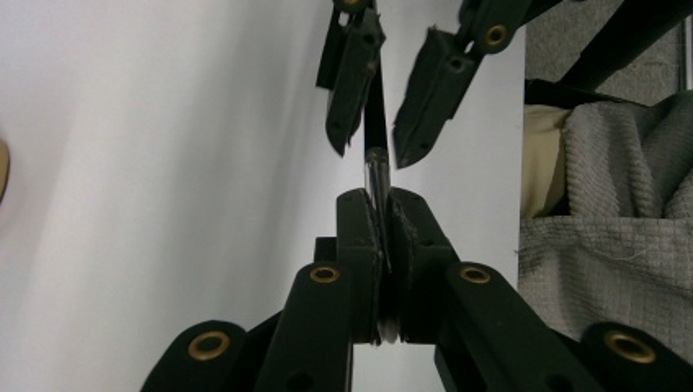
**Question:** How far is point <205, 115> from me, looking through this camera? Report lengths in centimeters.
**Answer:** Approximately 22.1 cm.

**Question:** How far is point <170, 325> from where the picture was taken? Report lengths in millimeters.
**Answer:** Approximately 202 mm.

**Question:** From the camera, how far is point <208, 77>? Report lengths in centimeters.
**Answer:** Approximately 22.5 cm.

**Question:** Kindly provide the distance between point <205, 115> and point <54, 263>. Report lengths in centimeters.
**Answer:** Approximately 12.2 cm.

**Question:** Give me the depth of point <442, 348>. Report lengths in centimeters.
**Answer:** Approximately 7.8 cm.

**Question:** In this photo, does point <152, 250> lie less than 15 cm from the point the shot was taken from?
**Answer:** No.

